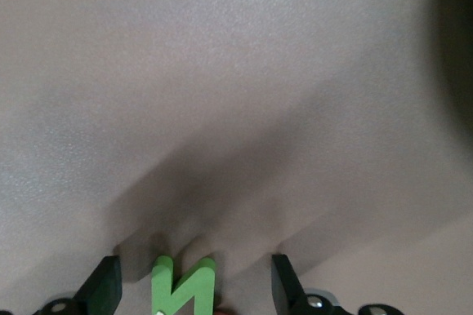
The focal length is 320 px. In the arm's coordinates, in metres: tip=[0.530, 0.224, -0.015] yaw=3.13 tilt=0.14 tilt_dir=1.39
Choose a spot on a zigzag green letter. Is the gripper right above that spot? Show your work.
Zigzag green letter: pixel (195, 284)
Where the gripper would land: (195, 265)
Error right in the image ≈ 0.001 m
Error up in the image ≈ 0.001 m
Image right, in the arm's axes = (cos(yaw), sin(yaw)) = (cos(3.13), sin(3.13)) = (-1.000, 0.012)
Image up, in the arm's axes = (-sin(yaw), cos(yaw)) = (-0.012, -1.000)
Move = error right × image right + error up × image up = 0.001 × (-1.000, 0.012) + 0.001 × (-0.012, -1.000) = (-0.001, -0.001) m
New position = tip + move = (0.530, 0.224) + (-0.001, -0.001) = (0.529, 0.223) m
Distance to move = √((-0.001)² + (-0.001)²) = 0.001 m
Lined up (within 0.02 m)? 0.001 < 0.02, so yes
